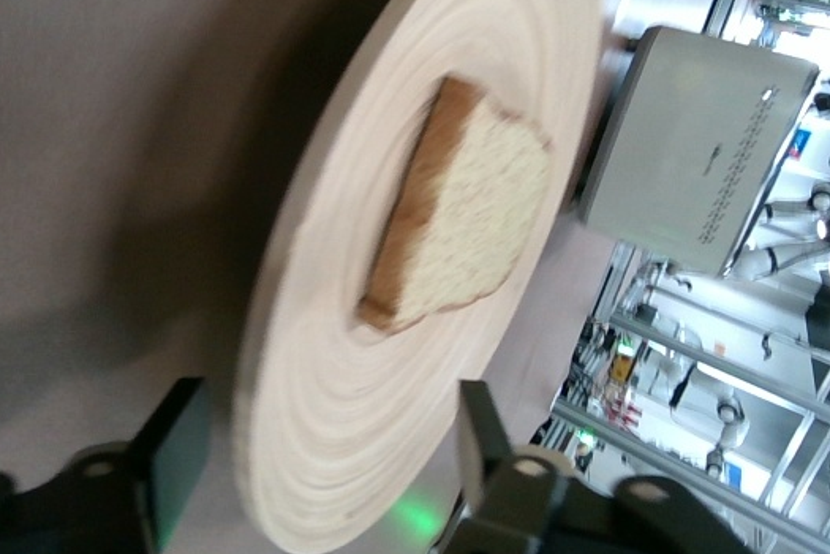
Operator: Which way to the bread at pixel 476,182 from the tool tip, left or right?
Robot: right
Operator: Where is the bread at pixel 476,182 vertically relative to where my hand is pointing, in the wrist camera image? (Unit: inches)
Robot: up by 2.3
